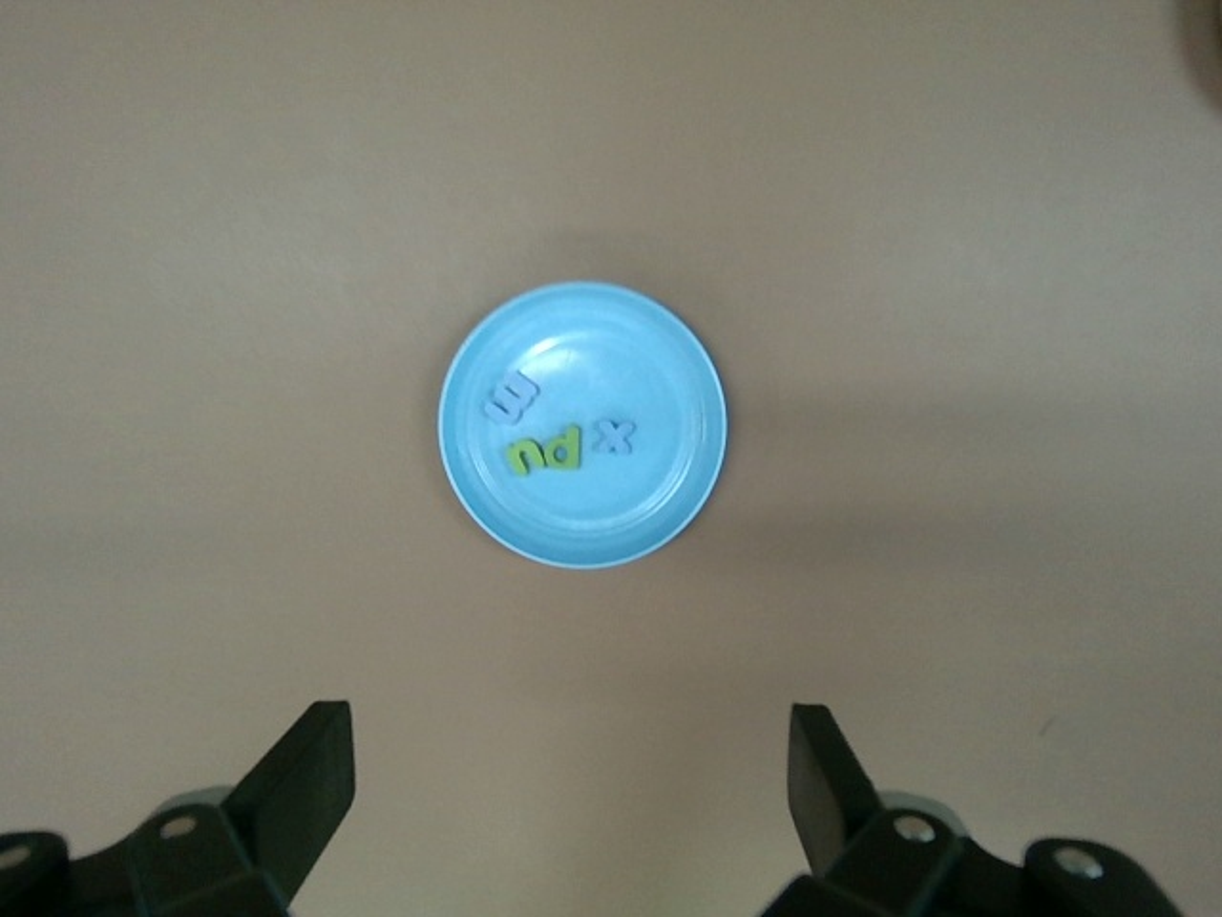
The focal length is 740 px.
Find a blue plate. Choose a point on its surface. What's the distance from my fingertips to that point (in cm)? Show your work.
Where the fingertips would meet: pixel (570, 746), depth ≈ 16.4 cm
Blue plate: pixel (583, 402), depth ≈ 53.1 cm
Forward = object depth - fingertip depth = 53.1 - 16.4 = 36.7 cm
Right of the fingertips ≈ -1.4 cm
Down from the fingertips ≈ -10.8 cm
Total distance = √(forward² + right² + down²) = √(36.7² + (-1.4)² + (-10.8)²) = 38.3 cm
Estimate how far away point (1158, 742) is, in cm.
59.4
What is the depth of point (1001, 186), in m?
0.515
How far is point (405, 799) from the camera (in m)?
0.592
